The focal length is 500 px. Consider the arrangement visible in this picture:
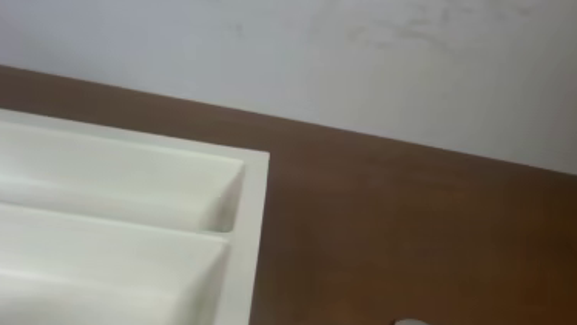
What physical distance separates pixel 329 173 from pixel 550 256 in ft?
0.75

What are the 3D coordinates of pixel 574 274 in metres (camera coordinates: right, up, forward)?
(0.262, -0.103, 0.439)

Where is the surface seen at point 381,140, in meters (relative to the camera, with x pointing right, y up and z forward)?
(0.118, 0.027, 0.628)

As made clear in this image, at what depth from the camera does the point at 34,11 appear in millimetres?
591

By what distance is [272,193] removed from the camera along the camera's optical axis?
47.2cm

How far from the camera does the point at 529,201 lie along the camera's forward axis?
0.56 metres

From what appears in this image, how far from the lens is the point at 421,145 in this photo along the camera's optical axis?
63.6 centimetres

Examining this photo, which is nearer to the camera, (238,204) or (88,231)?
(88,231)

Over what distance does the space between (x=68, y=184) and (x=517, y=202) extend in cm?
45.5

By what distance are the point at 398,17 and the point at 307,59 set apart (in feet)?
0.38

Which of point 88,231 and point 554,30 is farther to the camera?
point 554,30

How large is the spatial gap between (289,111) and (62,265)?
1.175 ft

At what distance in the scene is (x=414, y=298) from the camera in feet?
1.23

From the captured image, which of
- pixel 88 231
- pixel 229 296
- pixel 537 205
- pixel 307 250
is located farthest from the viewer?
pixel 537 205

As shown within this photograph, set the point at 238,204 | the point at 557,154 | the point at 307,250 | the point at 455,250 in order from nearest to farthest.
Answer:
the point at 238,204
the point at 307,250
the point at 455,250
the point at 557,154

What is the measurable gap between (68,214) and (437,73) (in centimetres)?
44.1

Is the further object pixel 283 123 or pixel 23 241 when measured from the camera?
pixel 283 123

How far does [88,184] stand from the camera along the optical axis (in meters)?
0.42

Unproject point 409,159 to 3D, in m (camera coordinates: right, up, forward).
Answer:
(0.145, 0.003, 0.592)

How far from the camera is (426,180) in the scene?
0.55 metres

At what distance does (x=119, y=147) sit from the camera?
40.2cm

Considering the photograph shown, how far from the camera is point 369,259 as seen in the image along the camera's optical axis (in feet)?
1.34

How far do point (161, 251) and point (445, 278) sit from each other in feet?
0.75
